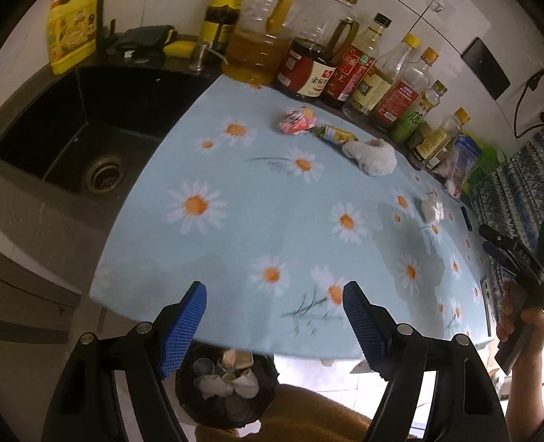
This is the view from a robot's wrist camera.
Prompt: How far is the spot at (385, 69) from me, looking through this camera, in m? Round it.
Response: 0.31 m.

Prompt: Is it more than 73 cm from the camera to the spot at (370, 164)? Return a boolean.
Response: False

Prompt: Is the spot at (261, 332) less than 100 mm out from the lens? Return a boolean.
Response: False

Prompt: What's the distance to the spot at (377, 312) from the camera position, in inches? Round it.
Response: The camera is 3 in from the spot at (377, 312).

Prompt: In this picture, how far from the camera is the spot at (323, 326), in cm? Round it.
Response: About 20 cm from the camera.

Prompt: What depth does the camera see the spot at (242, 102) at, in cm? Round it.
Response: 32 cm or so.

